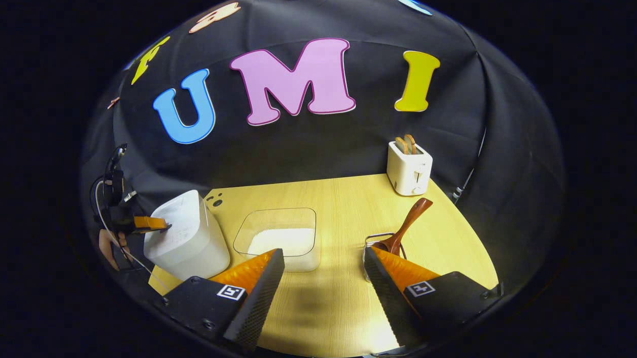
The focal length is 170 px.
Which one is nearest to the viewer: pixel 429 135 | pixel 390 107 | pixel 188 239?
pixel 188 239

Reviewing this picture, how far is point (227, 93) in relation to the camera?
395 millimetres

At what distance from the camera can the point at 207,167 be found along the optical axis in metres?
0.61

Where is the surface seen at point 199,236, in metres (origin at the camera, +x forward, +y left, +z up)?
(0.263, 0.255, -0.137)

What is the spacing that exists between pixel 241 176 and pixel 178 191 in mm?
408

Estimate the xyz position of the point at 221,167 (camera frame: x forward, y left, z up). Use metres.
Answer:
(0.624, 0.419, 0.061)

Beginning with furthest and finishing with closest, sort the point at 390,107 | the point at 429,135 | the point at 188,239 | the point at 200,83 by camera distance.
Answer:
the point at 429,135 > the point at 390,107 > the point at 200,83 > the point at 188,239

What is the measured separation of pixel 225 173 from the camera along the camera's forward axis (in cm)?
65.4

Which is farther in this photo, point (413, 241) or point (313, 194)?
point (313, 194)

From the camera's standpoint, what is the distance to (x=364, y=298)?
0.832 feet

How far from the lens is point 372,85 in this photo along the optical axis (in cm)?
42.5

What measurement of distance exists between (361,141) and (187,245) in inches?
25.41

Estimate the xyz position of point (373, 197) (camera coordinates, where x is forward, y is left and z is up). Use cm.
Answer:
(57.1, -20.0, -7.4)

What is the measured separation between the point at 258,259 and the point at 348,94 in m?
0.52

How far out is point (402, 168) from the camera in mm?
503

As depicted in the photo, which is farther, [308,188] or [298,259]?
[308,188]

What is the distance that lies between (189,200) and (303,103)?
485 mm

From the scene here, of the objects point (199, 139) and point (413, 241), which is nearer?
point (413, 241)

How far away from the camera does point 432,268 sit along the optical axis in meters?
0.27

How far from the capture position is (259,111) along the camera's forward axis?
17.96 inches

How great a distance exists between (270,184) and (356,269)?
0.55 metres

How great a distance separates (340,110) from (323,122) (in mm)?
76

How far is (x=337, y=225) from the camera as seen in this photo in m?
0.48
